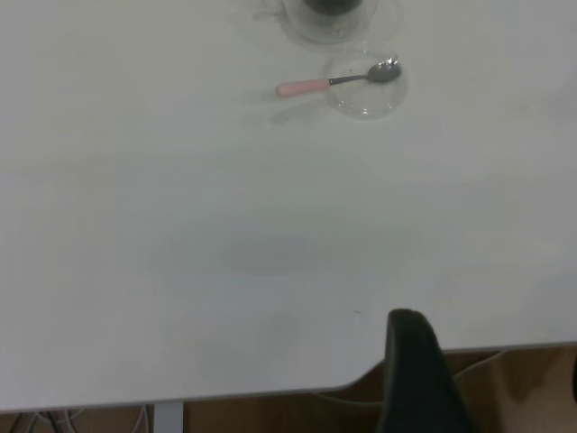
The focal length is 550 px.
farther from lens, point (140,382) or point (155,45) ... point (155,45)
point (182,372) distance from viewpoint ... 455 mm
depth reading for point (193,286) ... 485 mm
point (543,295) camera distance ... 494 mm
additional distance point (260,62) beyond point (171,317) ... 122 mm
